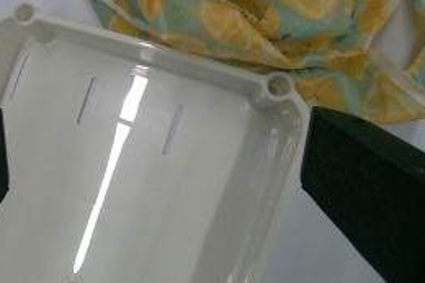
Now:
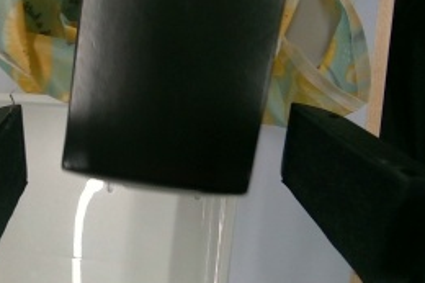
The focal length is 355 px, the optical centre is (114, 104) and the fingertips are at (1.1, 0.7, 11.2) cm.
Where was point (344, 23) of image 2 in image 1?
out of view
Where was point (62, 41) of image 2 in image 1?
out of view
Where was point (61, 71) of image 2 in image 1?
[170, 9]
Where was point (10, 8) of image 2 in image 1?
out of view
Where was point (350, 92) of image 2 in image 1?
out of view
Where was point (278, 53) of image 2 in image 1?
[360, 54]
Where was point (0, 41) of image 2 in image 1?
out of view
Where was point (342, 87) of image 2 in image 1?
out of view
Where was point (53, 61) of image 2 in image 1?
out of view
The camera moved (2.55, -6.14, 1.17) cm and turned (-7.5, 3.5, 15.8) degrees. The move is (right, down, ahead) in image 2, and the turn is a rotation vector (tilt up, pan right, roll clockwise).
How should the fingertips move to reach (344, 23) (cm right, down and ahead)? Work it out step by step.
In image 1: out of view, so can't triangulate
Depth by eye ≈ 18.3 cm
Right of the camera = (x - centre x) * depth / focal length = (344 - 114) * 18.3 / 355 = 11.9 cm
Down from the camera = (y - centre y) * depth / focal length = (23 - 104) * 18.3 / 355 = -4.2 cm
From the fingertips = (right, down, depth) - fingertips = (11.9, -4.2, 18.3) - (1.1, 0.7, 11.2) = (10.8, -4.9, 7.1) cm
Would the fingertips close on that exact spot? no
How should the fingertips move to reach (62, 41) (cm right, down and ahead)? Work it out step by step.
In image 1: out of view, so can't triangulate
Depth by eye ≈ 16.6 cm
Right of the camera = (x - centre x) * depth / focal length = (62 - 114) * 16.6 / 355 = -2.4 cm
Down from the camera = (y - centre y) * depth / focal length = (41 - 104) * 16.6 / 355 = -2.9 cm
From the fingertips = (right, down, depth) - fingertips = (-2.4, -2.9, 16.6) - (1.1, 0.7, 11.2) = (-3.5, -3.6, 5.4) cm
Would the fingertips close on that exact spot? no
